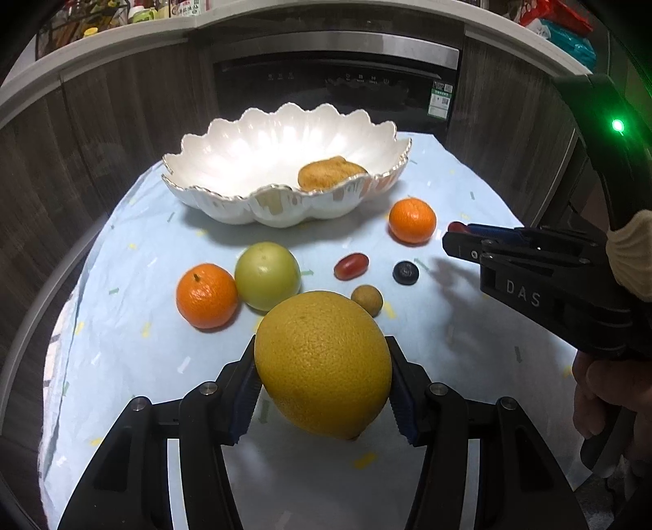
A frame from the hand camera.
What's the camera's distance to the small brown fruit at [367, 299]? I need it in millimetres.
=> 167 millimetres
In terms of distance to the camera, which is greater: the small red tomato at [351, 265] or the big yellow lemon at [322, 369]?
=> the small red tomato
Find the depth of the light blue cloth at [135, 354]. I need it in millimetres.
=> 145 millimetres
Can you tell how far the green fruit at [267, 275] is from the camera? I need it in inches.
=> 6.2 inches
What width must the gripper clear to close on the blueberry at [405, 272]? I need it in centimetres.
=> 2.2 centimetres
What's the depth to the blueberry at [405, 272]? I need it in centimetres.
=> 19.3 centimetres
